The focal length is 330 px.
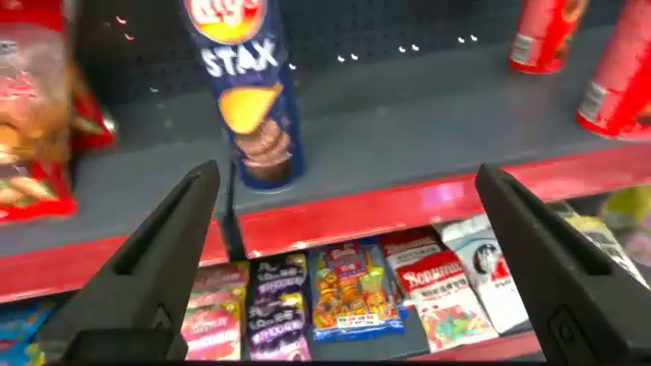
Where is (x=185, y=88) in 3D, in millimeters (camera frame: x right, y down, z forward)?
(-221, -158, 522)

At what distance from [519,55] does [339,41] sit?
0.824 feet

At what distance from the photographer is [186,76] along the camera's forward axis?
1.691 ft

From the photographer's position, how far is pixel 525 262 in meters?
0.099

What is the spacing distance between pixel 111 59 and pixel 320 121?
0.345 meters

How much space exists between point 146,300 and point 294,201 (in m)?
0.229

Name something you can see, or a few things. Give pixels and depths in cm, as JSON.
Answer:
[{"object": "navy tube", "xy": [249, 97], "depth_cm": 25.3}]

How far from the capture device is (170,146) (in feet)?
1.309

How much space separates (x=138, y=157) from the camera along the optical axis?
0.388m

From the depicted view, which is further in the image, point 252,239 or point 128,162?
point 128,162

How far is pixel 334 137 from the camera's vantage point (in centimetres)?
37.5

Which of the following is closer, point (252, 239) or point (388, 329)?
point (252, 239)

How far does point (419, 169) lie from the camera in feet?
1.033

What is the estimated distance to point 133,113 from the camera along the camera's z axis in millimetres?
483

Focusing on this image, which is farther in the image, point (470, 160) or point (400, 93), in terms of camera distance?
point (400, 93)

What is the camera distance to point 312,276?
2.245 feet

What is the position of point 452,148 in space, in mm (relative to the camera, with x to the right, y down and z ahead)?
(128, -41, 337)
